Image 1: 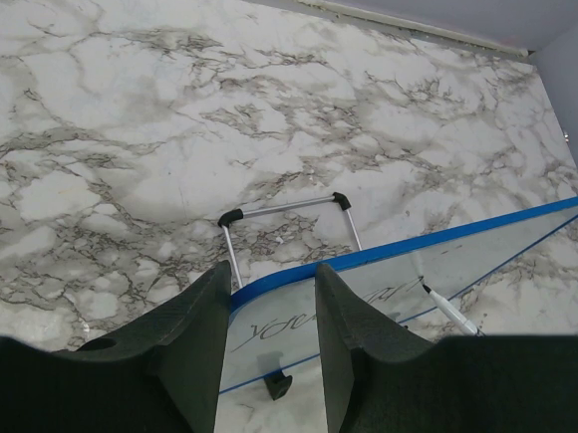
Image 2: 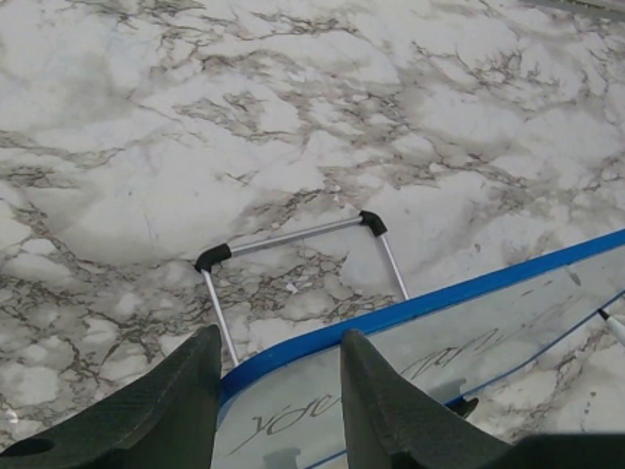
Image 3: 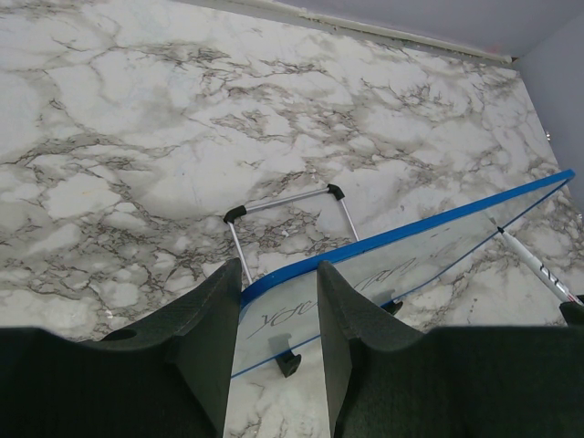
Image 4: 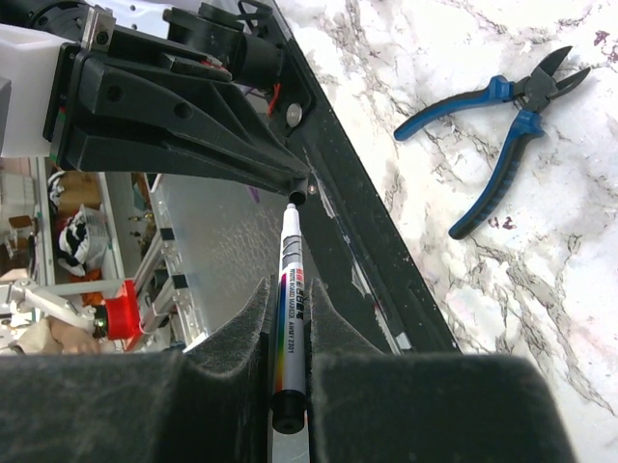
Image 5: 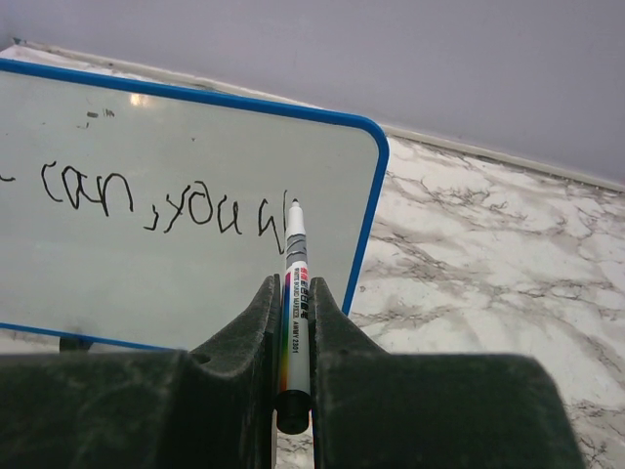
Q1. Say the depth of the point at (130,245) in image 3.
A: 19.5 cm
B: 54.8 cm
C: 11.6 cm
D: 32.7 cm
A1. D

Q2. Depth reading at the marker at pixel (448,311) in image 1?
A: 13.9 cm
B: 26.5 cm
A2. B

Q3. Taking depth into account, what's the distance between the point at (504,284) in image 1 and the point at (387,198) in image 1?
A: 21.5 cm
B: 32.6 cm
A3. A

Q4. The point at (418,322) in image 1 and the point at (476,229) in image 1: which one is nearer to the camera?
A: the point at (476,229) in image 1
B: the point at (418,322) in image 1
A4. A

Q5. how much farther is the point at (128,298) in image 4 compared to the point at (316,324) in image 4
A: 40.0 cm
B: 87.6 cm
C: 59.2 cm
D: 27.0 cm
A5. B

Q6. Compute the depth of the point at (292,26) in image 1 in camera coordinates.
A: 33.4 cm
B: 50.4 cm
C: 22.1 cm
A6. B

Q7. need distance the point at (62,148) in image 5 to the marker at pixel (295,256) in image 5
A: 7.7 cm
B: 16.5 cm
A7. B

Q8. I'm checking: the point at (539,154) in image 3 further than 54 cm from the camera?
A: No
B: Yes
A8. B

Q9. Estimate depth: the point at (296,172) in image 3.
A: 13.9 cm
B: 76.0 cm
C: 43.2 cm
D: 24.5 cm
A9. C

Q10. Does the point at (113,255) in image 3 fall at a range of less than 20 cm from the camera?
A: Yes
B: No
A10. B

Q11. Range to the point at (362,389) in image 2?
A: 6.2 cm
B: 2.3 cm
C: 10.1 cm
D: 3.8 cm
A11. C

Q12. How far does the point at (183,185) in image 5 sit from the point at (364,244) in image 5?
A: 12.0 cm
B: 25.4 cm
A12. A

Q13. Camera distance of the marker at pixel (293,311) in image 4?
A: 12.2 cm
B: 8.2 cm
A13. A

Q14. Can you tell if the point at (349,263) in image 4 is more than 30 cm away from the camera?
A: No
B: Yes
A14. B

